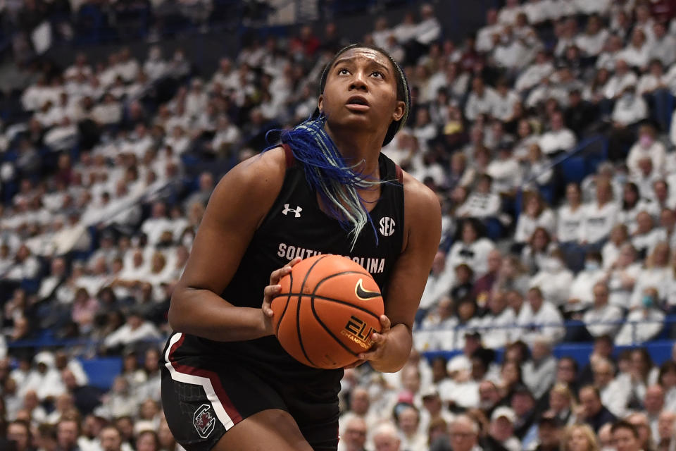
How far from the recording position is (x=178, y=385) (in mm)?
7441

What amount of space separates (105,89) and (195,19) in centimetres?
315

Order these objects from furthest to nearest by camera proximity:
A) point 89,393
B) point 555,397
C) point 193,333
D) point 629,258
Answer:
point 89,393 > point 629,258 > point 555,397 > point 193,333

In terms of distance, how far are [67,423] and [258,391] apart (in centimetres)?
1310

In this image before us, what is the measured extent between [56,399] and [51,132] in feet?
49.0

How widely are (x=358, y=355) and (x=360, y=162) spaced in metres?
1.16

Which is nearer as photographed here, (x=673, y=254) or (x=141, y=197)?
(x=673, y=254)

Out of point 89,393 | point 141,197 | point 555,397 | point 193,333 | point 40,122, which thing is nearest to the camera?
point 193,333

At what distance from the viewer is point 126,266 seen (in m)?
29.9

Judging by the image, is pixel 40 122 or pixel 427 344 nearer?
pixel 427 344

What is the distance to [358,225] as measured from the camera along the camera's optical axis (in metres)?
7.29

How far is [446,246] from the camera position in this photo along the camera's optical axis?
24.0 m

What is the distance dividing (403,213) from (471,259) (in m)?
15.0

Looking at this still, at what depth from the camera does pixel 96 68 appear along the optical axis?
4187 cm

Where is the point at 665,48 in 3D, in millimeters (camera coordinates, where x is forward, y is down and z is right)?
(24828, -2227, 4122)

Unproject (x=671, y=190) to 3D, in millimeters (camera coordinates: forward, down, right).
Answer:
(21062, -372, 3557)

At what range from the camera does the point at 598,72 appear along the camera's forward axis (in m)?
25.0

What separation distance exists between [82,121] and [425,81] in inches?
393

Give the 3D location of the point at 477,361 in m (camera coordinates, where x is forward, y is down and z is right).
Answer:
(18.78, 1.30, 1.32)

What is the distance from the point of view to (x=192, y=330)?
706cm

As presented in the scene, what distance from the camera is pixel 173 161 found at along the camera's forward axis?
33.4 metres

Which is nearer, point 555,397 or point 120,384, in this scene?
point 555,397

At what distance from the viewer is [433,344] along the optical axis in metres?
21.2
